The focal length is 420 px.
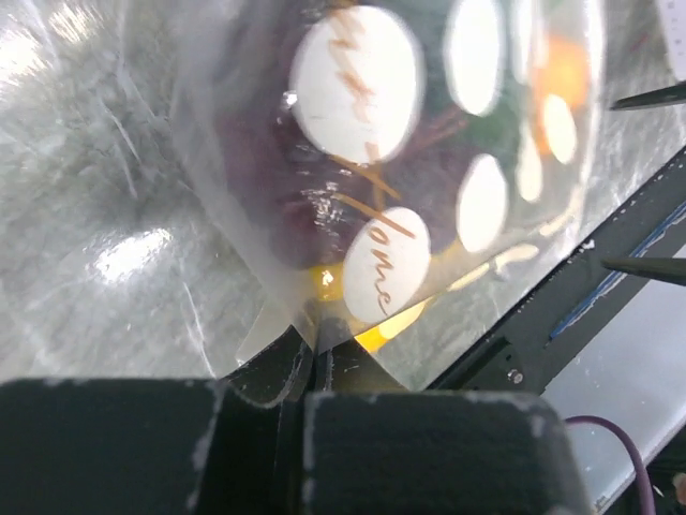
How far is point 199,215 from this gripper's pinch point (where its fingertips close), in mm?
92

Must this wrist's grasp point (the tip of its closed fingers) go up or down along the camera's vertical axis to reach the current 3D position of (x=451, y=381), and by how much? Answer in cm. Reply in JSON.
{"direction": "down", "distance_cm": 8.4}

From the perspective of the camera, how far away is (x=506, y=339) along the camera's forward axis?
0.363m

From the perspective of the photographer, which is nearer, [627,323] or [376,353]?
[376,353]

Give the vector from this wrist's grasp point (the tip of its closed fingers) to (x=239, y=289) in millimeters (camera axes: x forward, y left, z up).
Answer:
(79, 50, 2)

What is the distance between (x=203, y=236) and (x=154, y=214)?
0.98 inches

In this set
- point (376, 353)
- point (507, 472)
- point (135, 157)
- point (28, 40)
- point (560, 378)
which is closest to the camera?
point (507, 472)

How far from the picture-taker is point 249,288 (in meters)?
0.231

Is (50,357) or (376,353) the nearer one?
(50,357)

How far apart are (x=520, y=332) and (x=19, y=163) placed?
36.5cm

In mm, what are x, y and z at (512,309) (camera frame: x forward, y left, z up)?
(358, -147, -42)

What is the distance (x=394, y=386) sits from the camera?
79 millimetres

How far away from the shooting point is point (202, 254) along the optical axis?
0.211 metres

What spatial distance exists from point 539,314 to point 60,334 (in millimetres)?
357

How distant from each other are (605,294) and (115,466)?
18.30 inches

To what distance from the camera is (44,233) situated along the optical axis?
17.6cm

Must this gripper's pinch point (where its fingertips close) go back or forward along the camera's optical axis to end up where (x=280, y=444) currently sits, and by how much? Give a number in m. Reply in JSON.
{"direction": "back", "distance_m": 0.099}

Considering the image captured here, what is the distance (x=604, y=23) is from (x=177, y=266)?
0.316 meters

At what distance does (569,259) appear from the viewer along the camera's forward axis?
0.367m

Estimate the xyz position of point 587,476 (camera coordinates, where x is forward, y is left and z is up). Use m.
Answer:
(0.591, -0.351, -0.308)

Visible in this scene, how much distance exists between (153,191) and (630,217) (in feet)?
1.332

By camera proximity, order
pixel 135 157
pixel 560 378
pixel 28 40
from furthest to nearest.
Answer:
pixel 560 378 → pixel 135 157 → pixel 28 40

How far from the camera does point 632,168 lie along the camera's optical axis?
361 mm

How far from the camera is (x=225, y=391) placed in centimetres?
3.8

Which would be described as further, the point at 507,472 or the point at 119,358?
the point at 119,358

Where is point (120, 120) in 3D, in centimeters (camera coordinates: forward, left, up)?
(17.4, 9.2, 5.8)

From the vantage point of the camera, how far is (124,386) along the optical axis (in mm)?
34
